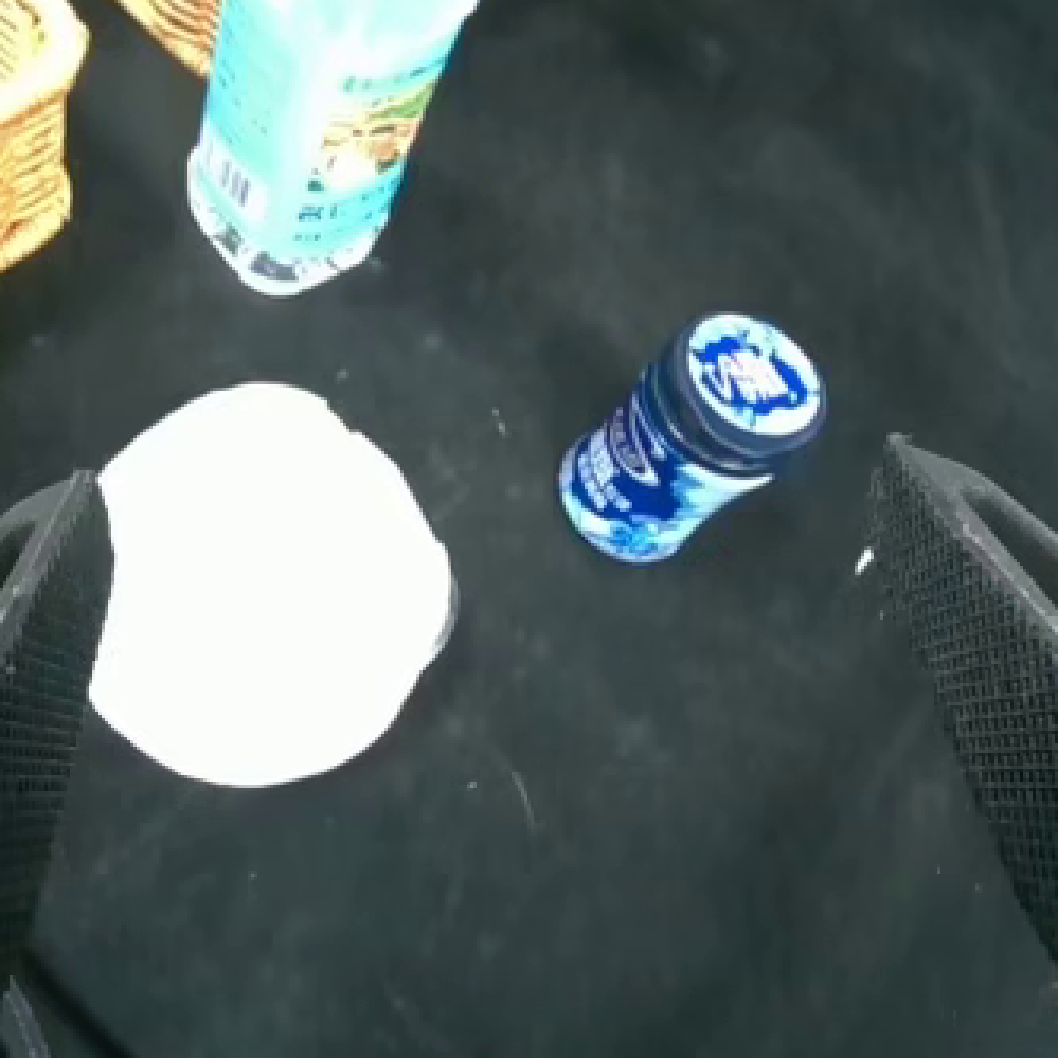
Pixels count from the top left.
Distance between the white dish at (271, 586) and the small blue-capped bottle at (697, 443) please
(in m) Leave out the unit. 0.122
Actual length of the small blue-capped bottle, please. (in m) Leave out the unit. 0.087
open gripper how much for the small blue-capped bottle? (in m) Leave out the unit. 0.043
How far from the camera would you say the small blue-capped bottle is? (in m) Leave out the unit. 0.282
From this vantage point, how far off is the white dish? (in m) Leave out the unit. 0.272
